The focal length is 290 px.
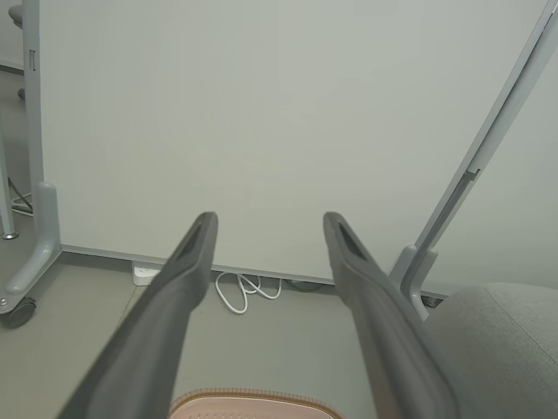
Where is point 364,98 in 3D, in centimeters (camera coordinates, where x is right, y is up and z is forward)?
(18.8, 24.6, 61.4)

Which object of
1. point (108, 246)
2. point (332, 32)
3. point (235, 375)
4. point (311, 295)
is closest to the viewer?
point (332, 32)

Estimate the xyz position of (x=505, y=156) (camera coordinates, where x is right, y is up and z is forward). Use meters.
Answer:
(0.603, 0.141, 0.729)

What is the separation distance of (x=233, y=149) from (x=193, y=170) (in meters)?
0.105

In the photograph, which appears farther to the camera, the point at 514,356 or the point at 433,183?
the point at 433,183

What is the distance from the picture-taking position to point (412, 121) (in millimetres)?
655

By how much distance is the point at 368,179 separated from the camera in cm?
71.6

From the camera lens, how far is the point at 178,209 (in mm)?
690

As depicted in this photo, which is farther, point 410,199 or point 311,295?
point 311,295

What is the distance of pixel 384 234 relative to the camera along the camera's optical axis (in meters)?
0.808

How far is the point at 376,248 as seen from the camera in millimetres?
830

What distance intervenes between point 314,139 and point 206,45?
0.294 metres

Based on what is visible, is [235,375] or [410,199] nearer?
[235,375]

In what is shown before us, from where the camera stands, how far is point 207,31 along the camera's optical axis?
0.519 metres

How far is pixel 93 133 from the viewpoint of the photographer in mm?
583

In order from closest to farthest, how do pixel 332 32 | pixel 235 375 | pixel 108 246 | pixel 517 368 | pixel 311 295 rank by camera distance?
pixel 517 368, pixel 332 32, pixel 235 375, pixel 108 246, pixel 311 295

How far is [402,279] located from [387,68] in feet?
2.074

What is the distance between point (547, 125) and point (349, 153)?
533 millimetres

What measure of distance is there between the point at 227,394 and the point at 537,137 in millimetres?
931

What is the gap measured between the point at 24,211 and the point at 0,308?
46.7 cm

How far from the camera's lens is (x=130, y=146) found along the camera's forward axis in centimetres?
60.5

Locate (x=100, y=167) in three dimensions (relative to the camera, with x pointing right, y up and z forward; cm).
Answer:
(-39.4, 9.2, 62.0)

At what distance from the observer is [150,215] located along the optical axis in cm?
69.1
